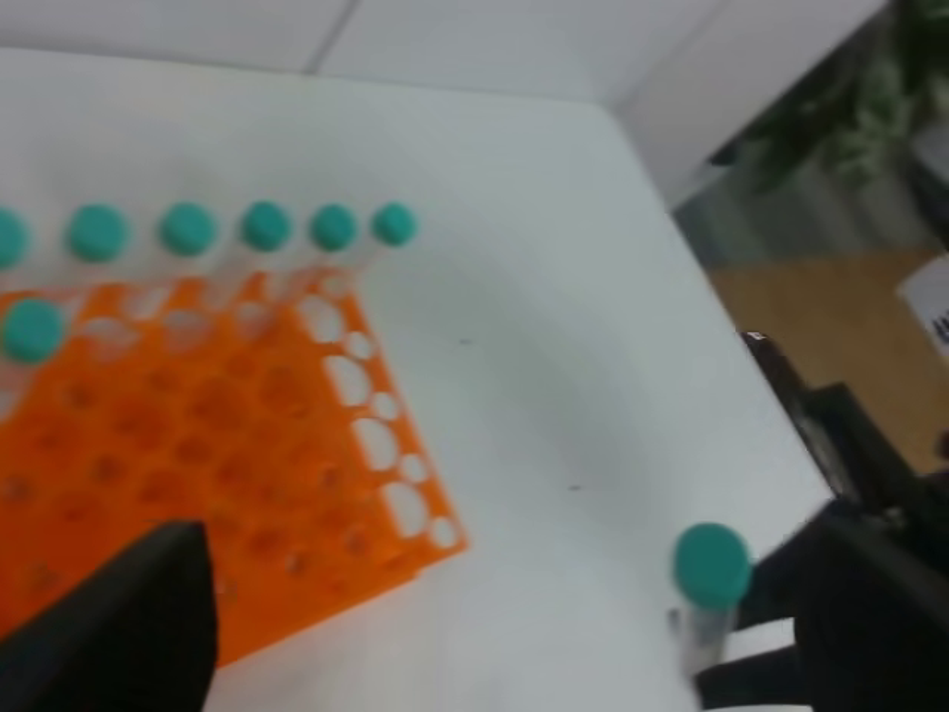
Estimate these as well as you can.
1. What direction, left or right, puts the gripper in line with the teal-green cap seen at (34, 327)?
Left
2. Tell me the along-axis distance from the gripper's tips to the teal-green cap seen at (34, 327).
20 cm
